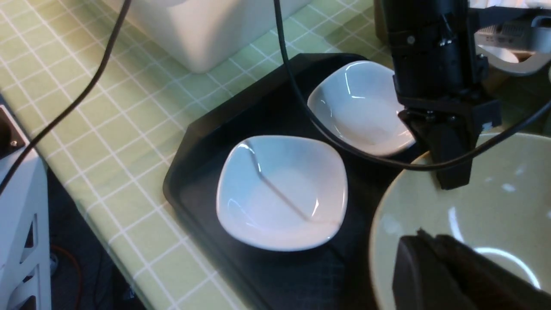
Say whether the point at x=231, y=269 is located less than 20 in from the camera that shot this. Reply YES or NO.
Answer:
YES
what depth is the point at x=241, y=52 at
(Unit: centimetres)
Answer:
around 52.5 cm
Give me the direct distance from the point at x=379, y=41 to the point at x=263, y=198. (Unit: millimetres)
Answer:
around 273 mm
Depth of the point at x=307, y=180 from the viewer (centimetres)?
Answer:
around 39.7 cm
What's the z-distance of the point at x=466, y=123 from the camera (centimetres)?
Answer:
around 28.8 cm
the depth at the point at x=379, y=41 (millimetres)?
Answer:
around 513 mm
